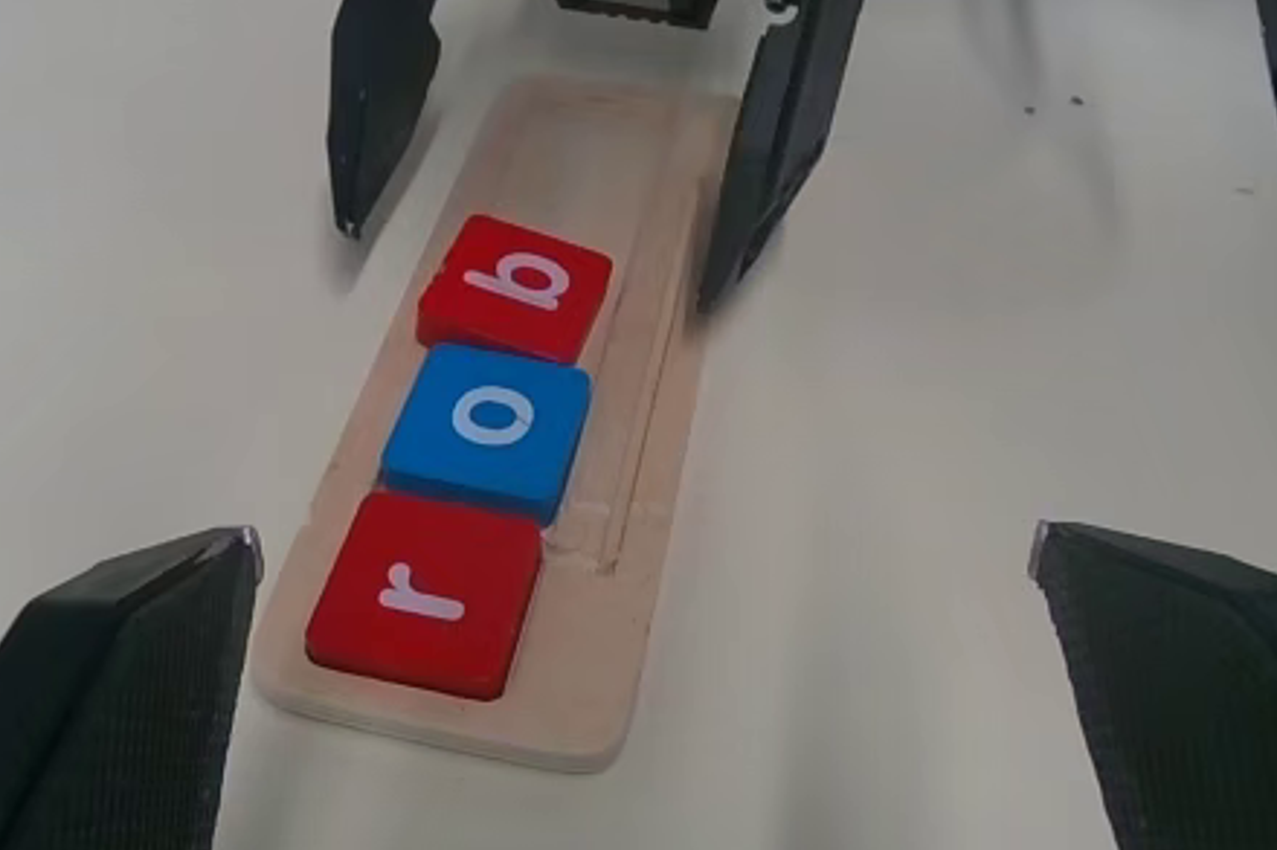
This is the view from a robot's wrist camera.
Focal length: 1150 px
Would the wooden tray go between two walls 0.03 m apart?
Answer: no
